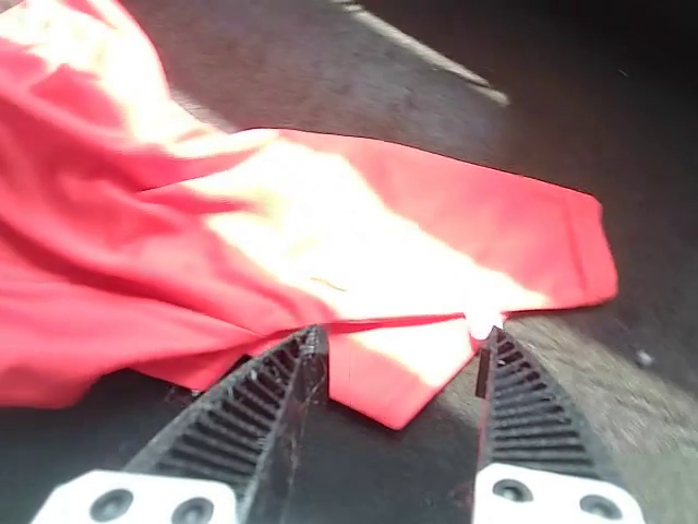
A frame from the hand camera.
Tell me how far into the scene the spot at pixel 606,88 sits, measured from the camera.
approximately 0.314 meters

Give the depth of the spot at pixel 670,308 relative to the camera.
approximately 0.275 meters

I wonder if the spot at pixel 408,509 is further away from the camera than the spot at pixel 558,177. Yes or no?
no

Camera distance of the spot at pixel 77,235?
approximately 0.271 meters

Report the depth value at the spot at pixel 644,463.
approximately 0.251 meters

